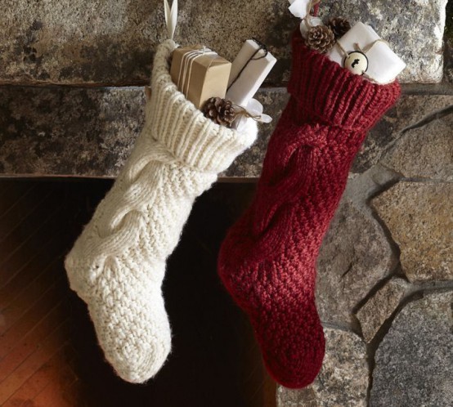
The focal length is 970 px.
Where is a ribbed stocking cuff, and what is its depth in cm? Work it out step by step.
Location: (190, 123)
Edges: (151, 78), (228, 166)
Size in pixels = sqrt((228 - 151)^2 + (166 - 78)^2) = 117 px
Physical size ≈ 16.5 cm
Depth = focal length * physical size / size in pixels = 970 * 16.5 / 117 = 136.8 cm
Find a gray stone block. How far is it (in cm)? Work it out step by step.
Location: (351, 262)
Edges: (334, 321), (364, 215)
Size in pixels = sqrt((364 - 334)^2 + (321 - 215)^2) = 110 px
Physical size ≈ 19.4 cm
Depth = focal length * physical size / size in pixels = 970 * 19.4 / 110 = 171.1 cm
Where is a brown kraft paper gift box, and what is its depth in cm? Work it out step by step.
Location: (200, 75)
Edges: (172, 60), (226, 88)
Size in pixels = sqrt((226 - 172)^2 + (88 - 60)^2) = 61 px
Physical size ≈ 8.4 cm
Depth = focal length * physical size / size in pixels = 970 * 8.4 / 61 = 133.6 cm
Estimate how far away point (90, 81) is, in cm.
151.7
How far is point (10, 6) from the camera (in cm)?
148.9
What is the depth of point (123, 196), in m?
1.397
